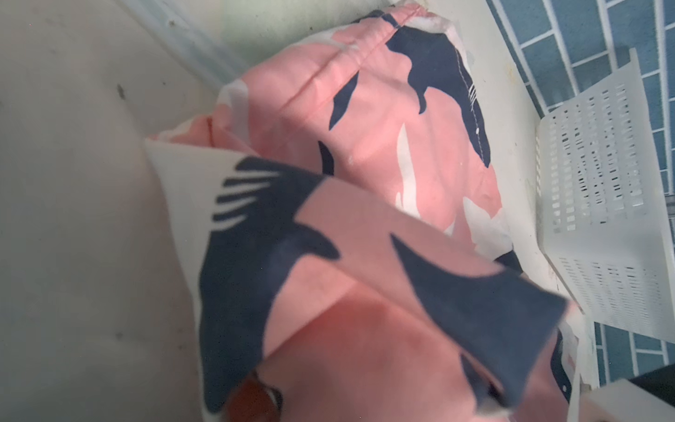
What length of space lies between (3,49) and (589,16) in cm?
49.3

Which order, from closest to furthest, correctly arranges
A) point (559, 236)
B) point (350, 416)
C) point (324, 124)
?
point (350, 416)
point (324, 124)
point (559, 236)

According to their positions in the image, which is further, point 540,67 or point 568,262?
point 540,67

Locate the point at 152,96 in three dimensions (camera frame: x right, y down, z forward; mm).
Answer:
(-56, -32, 94)

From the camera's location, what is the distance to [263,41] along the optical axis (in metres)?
0.125

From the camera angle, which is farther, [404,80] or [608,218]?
[608,218]

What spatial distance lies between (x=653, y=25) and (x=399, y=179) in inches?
17.21

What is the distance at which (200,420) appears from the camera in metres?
0.091

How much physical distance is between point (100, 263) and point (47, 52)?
52 mm

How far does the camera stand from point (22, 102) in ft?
0.240

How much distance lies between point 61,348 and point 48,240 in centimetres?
2.4

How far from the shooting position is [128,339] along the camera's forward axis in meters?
0.081

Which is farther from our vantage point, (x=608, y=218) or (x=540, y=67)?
(x=540, y=67)

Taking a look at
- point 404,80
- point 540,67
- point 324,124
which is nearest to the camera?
point 324,124

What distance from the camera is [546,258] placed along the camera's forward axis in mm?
399

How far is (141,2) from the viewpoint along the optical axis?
95 mm

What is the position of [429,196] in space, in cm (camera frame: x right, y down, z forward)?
(4.2, -0.6, 14.6)

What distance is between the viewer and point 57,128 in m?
0.077

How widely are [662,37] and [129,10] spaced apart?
53.1cm

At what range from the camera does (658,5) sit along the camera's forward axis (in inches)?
13.43

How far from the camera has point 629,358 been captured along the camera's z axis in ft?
1.914

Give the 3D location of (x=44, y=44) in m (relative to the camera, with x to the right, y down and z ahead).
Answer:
(-0.074, -0.039, 0.078)

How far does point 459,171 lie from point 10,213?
0.174m
